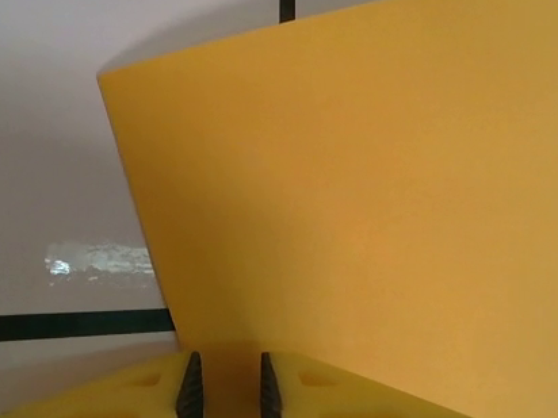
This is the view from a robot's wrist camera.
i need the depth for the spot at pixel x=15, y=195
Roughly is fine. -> I'd estimate 8 cm.
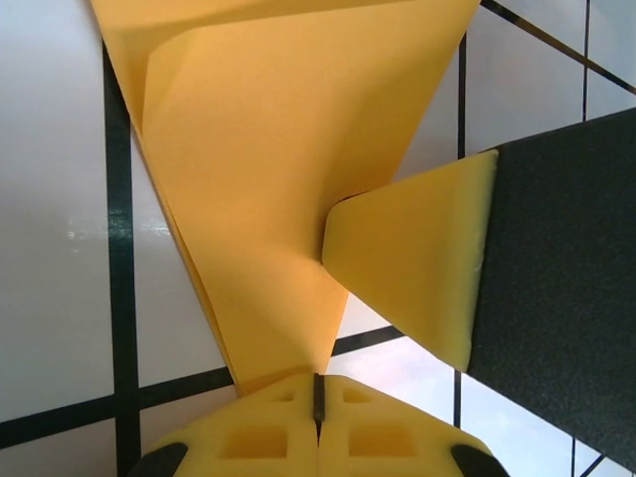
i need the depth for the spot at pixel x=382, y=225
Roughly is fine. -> I'd estimate 8 cm.
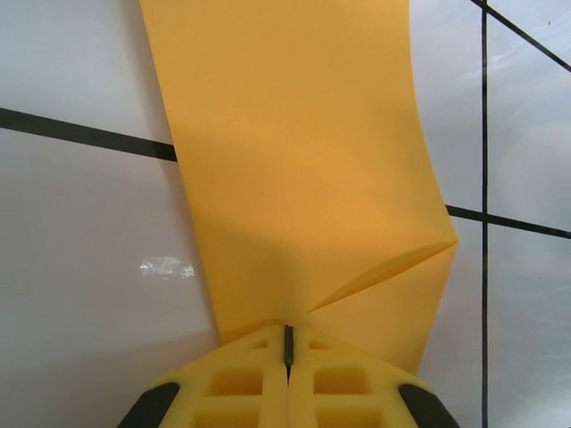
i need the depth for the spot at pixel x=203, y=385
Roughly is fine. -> I'd estimate 6 cm.
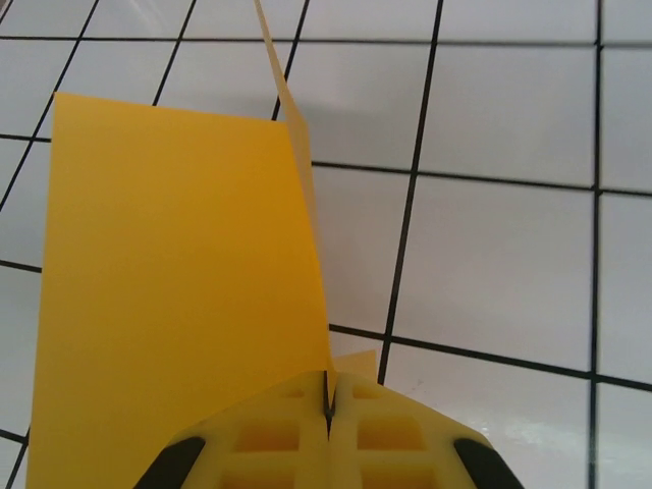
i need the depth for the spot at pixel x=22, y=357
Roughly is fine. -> I'd estimate 26 cm.
